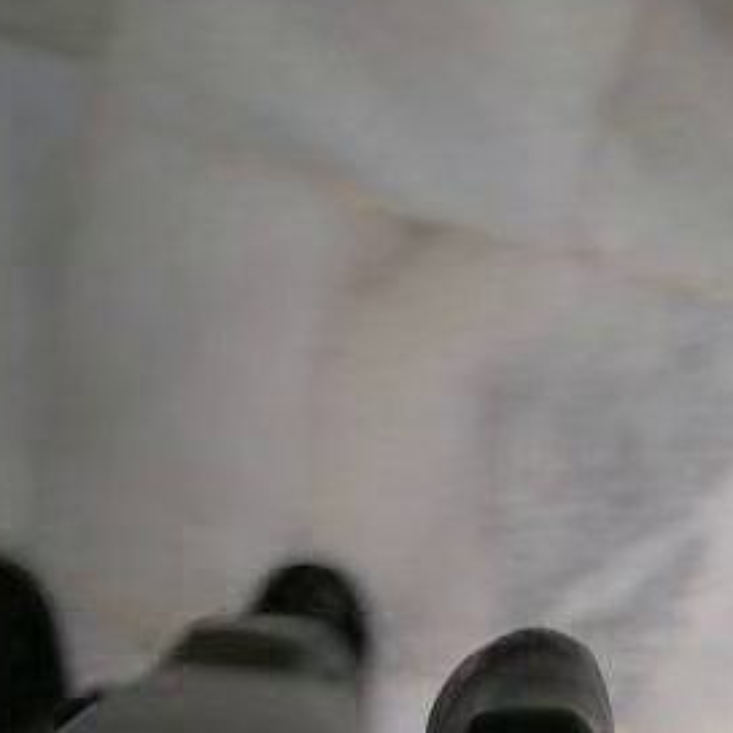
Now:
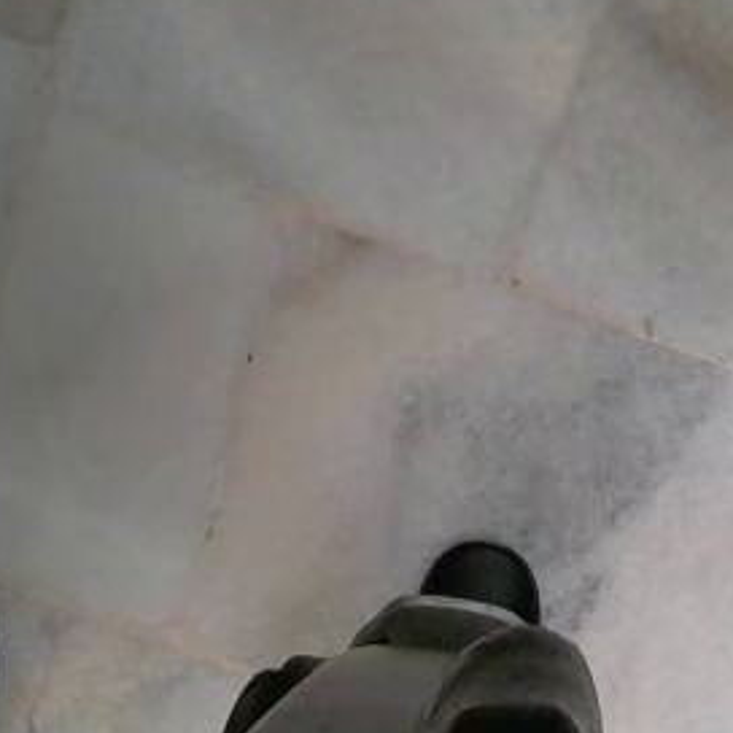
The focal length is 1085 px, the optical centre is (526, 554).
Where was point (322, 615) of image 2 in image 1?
[423, 611]
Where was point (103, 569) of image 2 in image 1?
[195, 583]
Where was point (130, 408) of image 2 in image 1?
[208, 417]
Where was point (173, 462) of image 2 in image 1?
[257, 467]
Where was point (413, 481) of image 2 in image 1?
[502, 463]
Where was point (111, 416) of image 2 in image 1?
[190, 427]
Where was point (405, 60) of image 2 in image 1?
[454, 40]
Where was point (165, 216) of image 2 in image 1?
[226, 220]
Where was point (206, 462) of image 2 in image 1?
[290, 464]
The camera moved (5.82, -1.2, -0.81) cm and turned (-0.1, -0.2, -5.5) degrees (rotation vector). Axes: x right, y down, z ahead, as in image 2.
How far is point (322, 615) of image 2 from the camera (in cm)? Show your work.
Match in image 1: (423, 611)
Lens distortion: small
Without the rotation = (423, 611) rotated by (0.1, 0.2, 5.5) degrees = (422, 599)
Parallax in x = 422 - 322 = 100 px
Pixels from centre = 422 - 526 = -104 px
Depth = (focal length * move right - pixels from centre * move ahead) / parallax = (1085 * 5.82 - (-104) * (-0.81)) / 100 = (6314.7 - 84.24) / 100 = 6230.46 / 100 = 62.3 cm
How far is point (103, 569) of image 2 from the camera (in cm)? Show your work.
Match in image 1: (195, 583)
Lens distortion: small
Without the rotation = (195, 583) rotated by (0.1, 0.2, 5.5) degrees = (198, 549)
Parallax in x = 198 - 103 = 95 px
Pixels from centre = 198 - 526 = -328 px
Depth = (focal length * move right - pixels from centre * move ahead) / parallax = (1085 * 5.82 - (-328) * (-0.81)) / 95 = (6314.7 - 265.68) / 95 = 6049.02 / 95 = 63.7 cm
